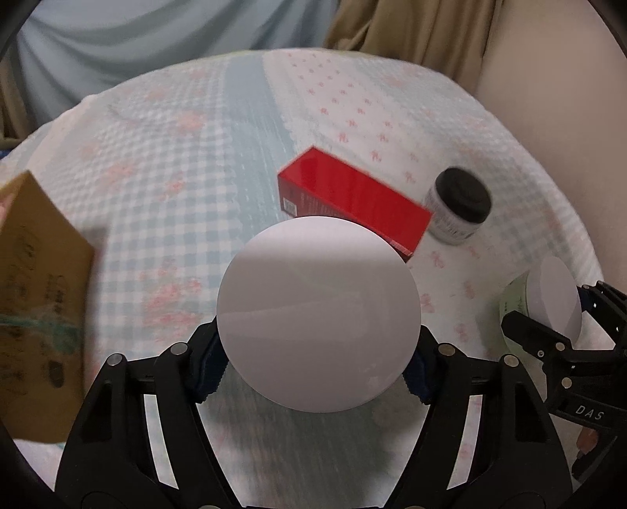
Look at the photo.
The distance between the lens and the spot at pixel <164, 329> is 12 centimetres.
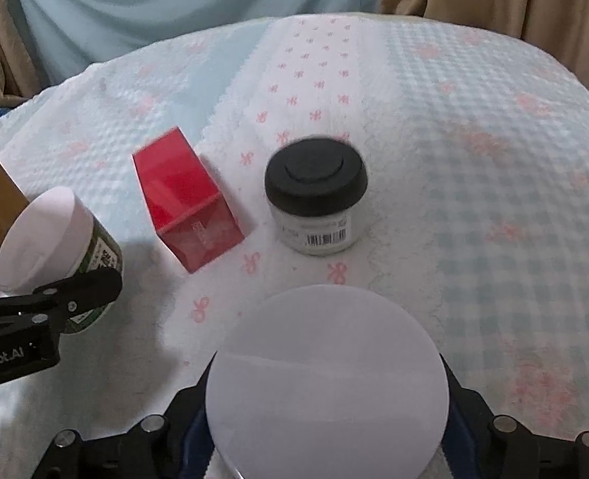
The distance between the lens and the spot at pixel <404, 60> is 32 centimetres.
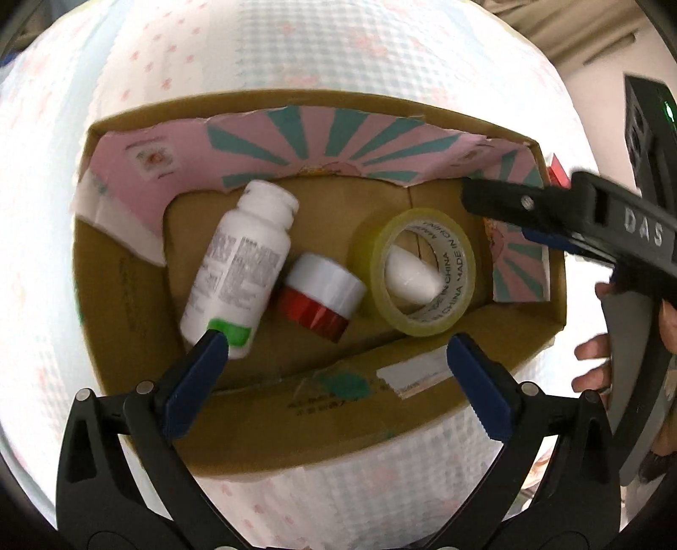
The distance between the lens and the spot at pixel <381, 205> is 21 centimetres.
